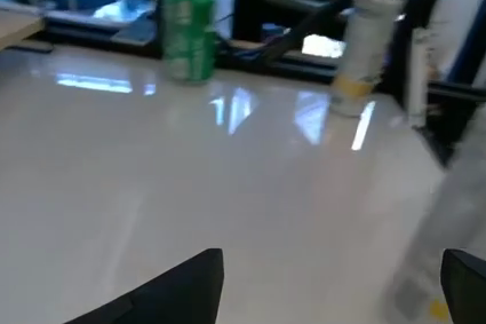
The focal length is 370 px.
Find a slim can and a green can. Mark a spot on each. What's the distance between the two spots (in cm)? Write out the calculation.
Slim can: pixel (368, 32), depth ≈ 44.8 cm
Green can: pixel (183, 22), depth ≈ 45.2 cm
Difference in the image plane ≈ 22.7 cm
Depth difference = 45.2 - 44.8 = 0.4 cm
Distance = √(difference in the image plane² + depth difference²) = √(22.7² + 0.4²) = 22.7 cm
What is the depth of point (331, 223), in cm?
32.4
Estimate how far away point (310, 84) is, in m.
0.582
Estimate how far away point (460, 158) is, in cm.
18.9
